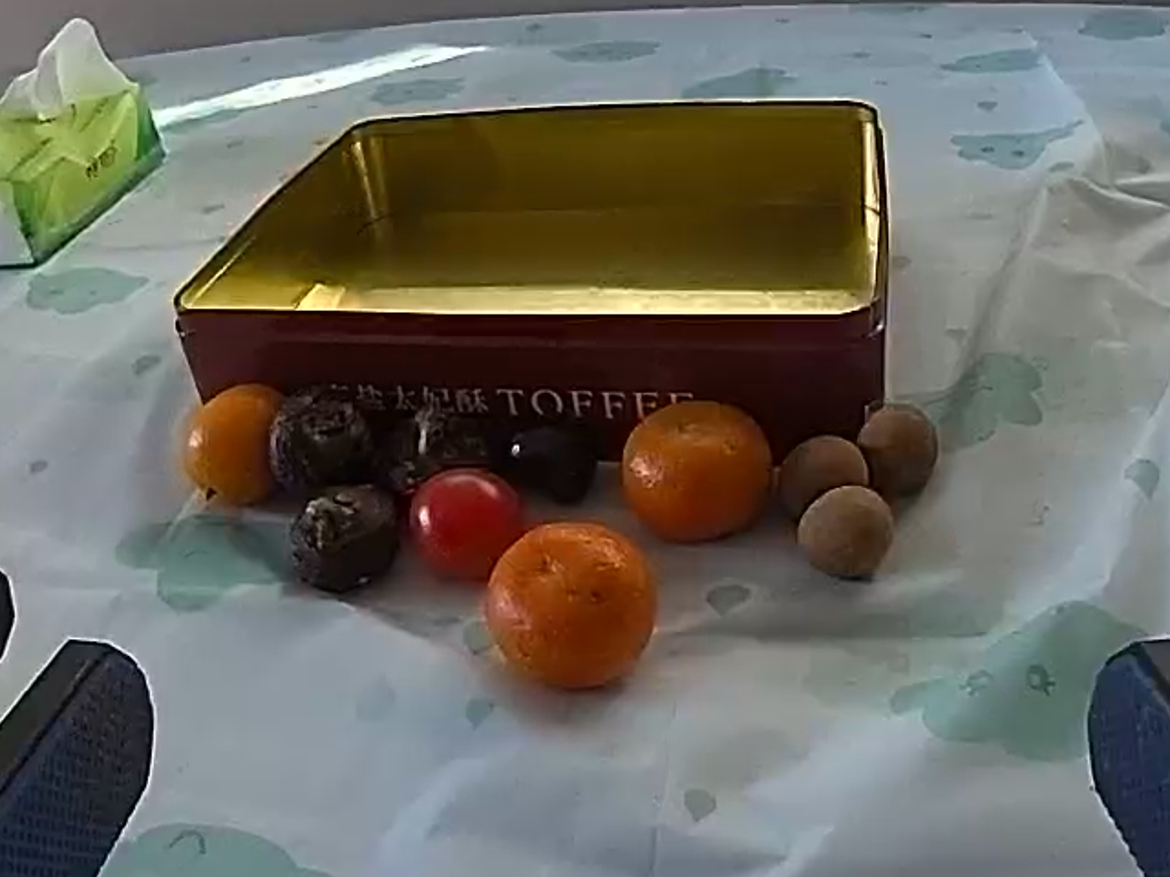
From the image, the width of the small orange located at <569, 603> is estimated at 4.0 cm.
In the depth comparison of the small orange located at <569, 603> and the red tomato located at <467, 514>, the closer one is the small orange.
